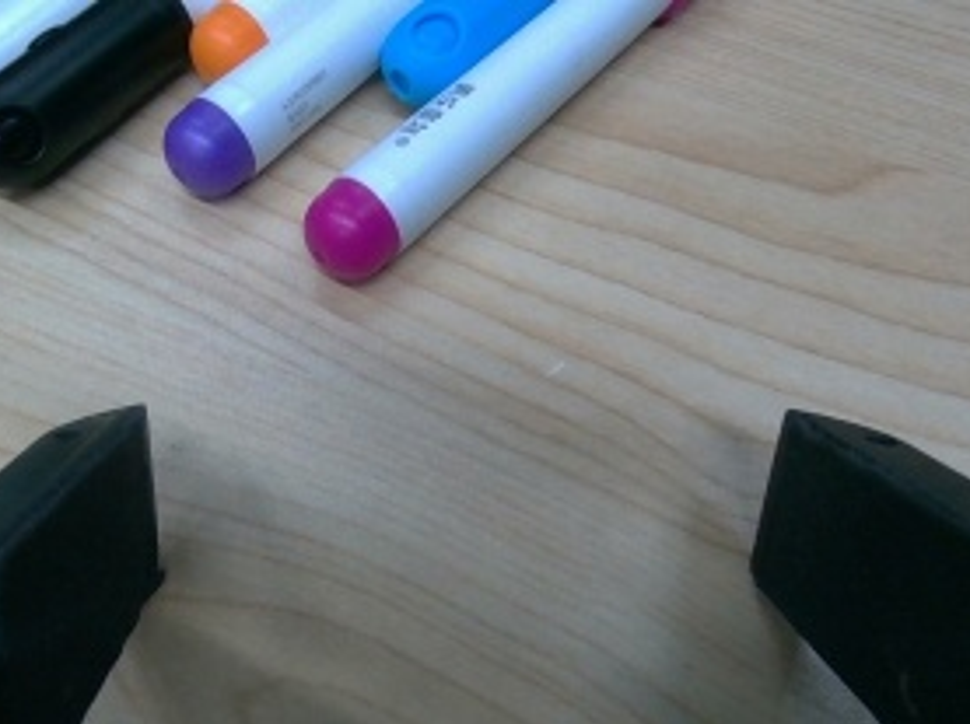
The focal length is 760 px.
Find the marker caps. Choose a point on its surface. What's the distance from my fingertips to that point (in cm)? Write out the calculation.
Where the fingertips would meet: at (440, 463), depth ≈ 11.2 cm
Marker caps: at (348, 225), depth ≈ 11.4 cm
Ahead = object depth - fingertip depth = 11.4 - 11.2 = 0.2 cm
Right of the fingertips ≈ -1.4 cm
Down from the fingertips ≈ -3.5 cm
Distance = √(ahead² + right² + down²) = √(0.2² + (-1.4)² + (-3.5)²) = 3.8 cm
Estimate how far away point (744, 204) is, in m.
0.131
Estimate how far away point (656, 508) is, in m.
0.106
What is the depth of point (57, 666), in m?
0.069
